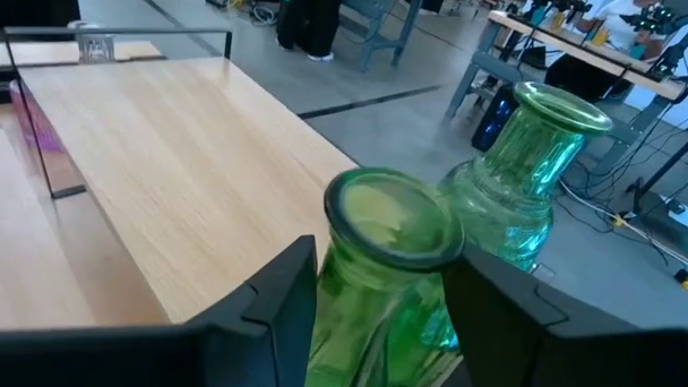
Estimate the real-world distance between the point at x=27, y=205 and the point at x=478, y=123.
Approximately 3.11 m.
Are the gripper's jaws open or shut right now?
Open, around a vase's neck
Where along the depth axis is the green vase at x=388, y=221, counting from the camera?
Approximately 0.10 m.
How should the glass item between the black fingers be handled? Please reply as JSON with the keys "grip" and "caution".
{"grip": "Hold it gently but securely around the neck, below the rim", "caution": "Glass can crack or shatter, so avoid squeezing hard or knocking it against anything nearby"}
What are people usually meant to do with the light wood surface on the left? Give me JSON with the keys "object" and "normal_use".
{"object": "wooden tabletop or shelf", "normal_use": "Placing or displaying things on it"}
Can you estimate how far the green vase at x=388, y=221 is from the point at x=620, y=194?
Approximately 3.48 m.
